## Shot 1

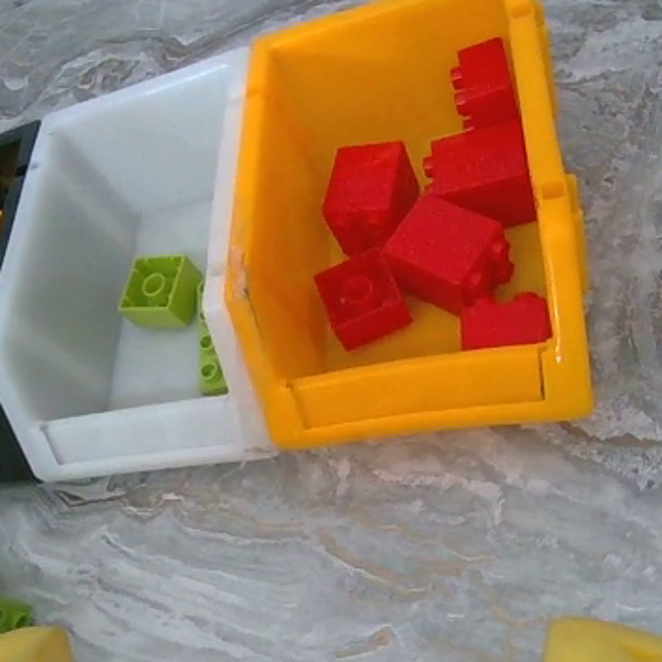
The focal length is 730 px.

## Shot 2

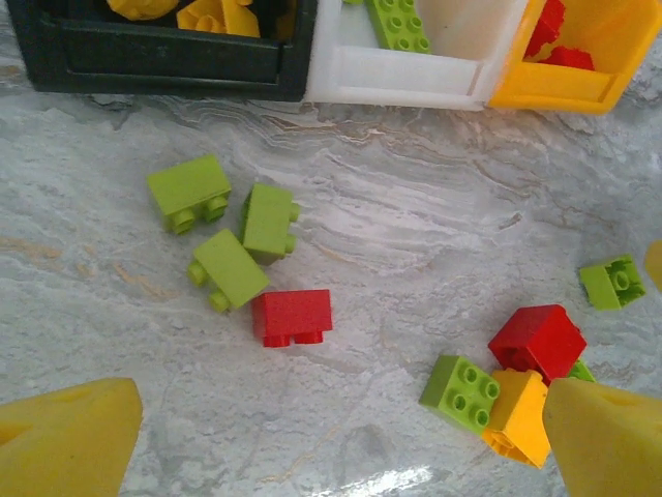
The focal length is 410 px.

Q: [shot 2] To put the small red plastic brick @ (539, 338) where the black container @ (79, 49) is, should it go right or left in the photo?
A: Left.
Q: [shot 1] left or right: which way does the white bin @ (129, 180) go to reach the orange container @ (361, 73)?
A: Right.
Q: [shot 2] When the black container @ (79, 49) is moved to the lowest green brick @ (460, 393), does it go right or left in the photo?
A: Right.
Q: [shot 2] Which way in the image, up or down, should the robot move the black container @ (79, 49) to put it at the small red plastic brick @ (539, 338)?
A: Down.
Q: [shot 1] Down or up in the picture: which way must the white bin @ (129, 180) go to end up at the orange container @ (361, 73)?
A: Up.
